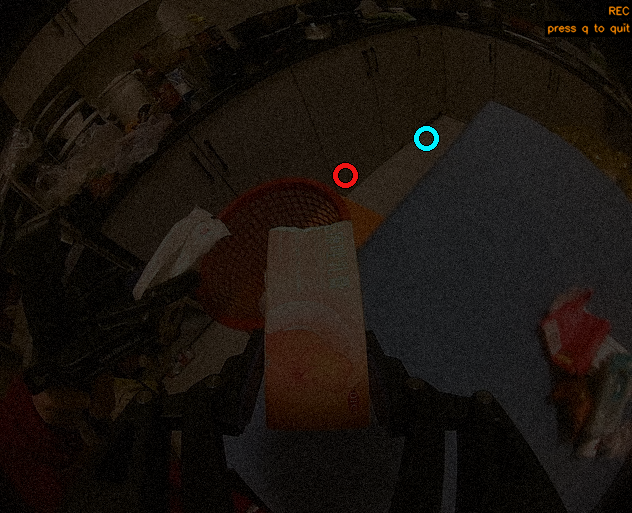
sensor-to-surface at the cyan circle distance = 119 centimetres
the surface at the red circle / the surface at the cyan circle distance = 66 centimetres
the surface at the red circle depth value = 106 centimetres
